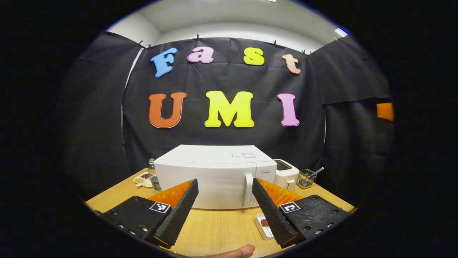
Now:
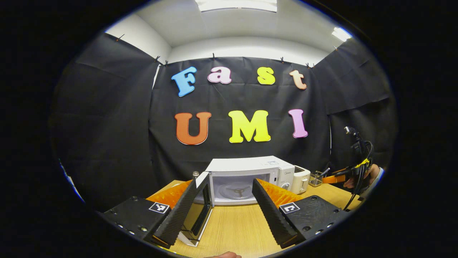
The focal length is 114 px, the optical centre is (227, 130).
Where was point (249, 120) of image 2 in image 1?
[230, 102]
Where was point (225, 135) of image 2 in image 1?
[200, 118]
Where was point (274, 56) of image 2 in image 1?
[266, 39]
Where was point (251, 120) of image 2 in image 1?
[232, 102]
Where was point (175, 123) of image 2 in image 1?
[148, 104]
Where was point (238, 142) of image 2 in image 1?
[215, 126]
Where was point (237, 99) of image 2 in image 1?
[217, 79]
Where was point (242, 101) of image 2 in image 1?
[223, 81]
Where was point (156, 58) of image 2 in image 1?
[139, 43]
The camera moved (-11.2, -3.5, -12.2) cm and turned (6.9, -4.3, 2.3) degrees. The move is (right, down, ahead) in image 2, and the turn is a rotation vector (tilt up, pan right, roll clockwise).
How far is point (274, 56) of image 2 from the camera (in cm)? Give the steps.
Same point in image 1: (266, 39)
Lens distortion: too large to triangulate
Depth by eye: about 104.6 cm
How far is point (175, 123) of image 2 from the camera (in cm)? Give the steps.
Same point in image 1: (148, 104)
Lens distortion: too large to triangulate
Depth by eye: about 87.5 cm
